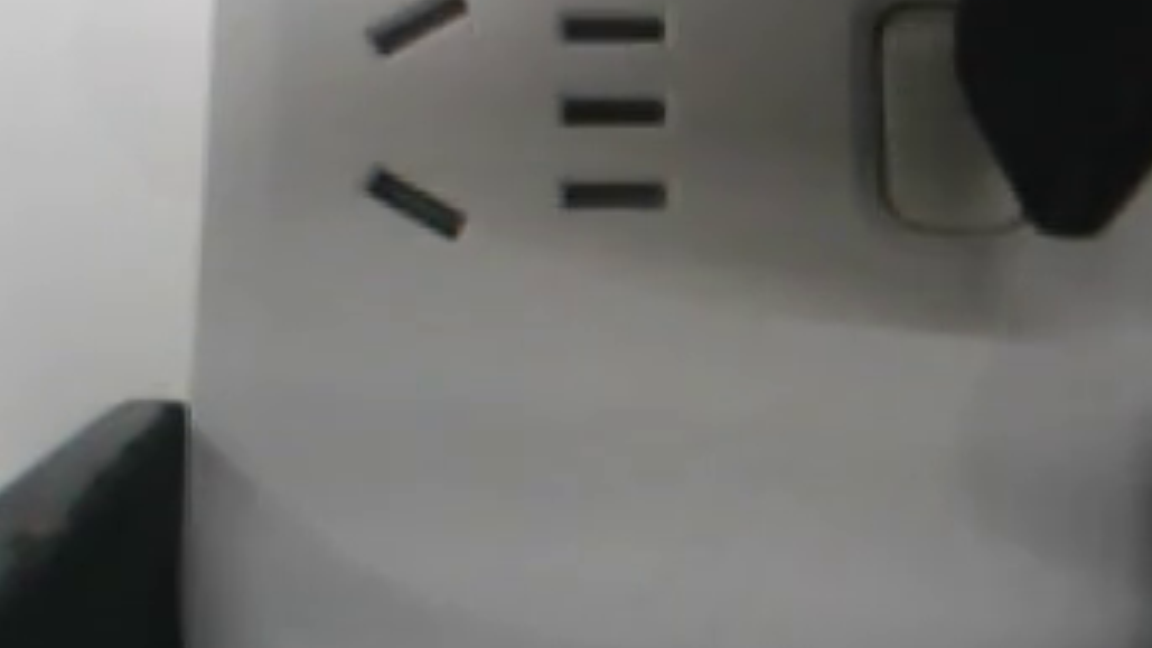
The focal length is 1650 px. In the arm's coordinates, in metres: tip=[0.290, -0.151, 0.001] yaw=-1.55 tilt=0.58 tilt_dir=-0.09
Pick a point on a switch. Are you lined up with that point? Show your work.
Switch: pixel (942, 182)
Spot straight below the gripper: (702, 581)
Error right in the picture ≈ 0.015 m
Error up in the picture ≈ 0.026 m
Picture right, in the arm's axes = (cos(yaw), sin(yaw)) = (cos(-1.55), sin(-1.55)) = (0.021, -1.000)
Picture up, in the arm's axes = (-sin(yaw), cos(yaw)) = (1.000, 0.021)
Move = error right · picture right + error up · picture up = 0.015 · (0.021, -1.000) + 0.026 · (1.000, 0.021) = (0.026, -0.014) m
Target = tip + move = (0.290, -0.151) + (0.026, -0.014) = (0.316, -0.165) m
Length of the move = √(0.026² + (-0.014)²) = 0.030 m
Lined up (within 0.02 m)? 0.030 ≥ 0.02, so no
